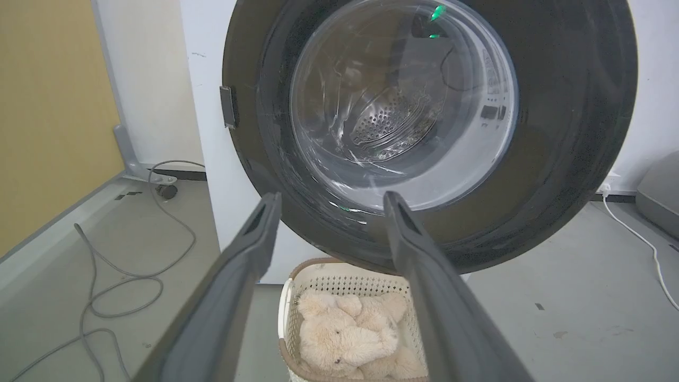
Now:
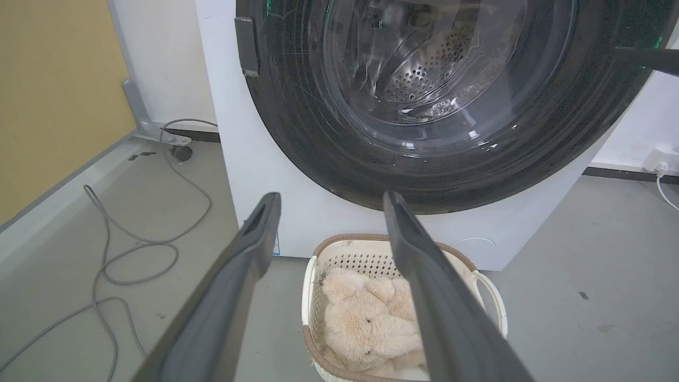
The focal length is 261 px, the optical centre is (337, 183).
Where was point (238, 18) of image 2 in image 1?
[222, 87]
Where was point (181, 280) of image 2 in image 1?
[165, 311]
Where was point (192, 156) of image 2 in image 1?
[177, 194]
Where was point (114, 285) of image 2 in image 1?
[100, 318]
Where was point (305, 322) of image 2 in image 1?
[281, 336]
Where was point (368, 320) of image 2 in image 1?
[337, 332]
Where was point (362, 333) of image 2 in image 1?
[332, 343]
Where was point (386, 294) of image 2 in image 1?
[354, 309]
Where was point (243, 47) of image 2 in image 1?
[227, 109]
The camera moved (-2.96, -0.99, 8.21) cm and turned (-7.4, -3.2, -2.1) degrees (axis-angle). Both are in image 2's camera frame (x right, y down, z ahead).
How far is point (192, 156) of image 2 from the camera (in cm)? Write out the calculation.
In image 1: (177, 194)
Lens distortion: small
Without the rotation = (177, 194) rotated by (7.4, 3.2, 2.1) degrees = (196, 155)
Parallax in x = 196 - 192 = 4 px, too small to triangulate
Estimated depth ~ 95.0 cm
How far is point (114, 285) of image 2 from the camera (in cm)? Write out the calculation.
In image 1: (100, 318)
Lens distortion: too large to triangulate
Estimated depth ~ 54.8 cm
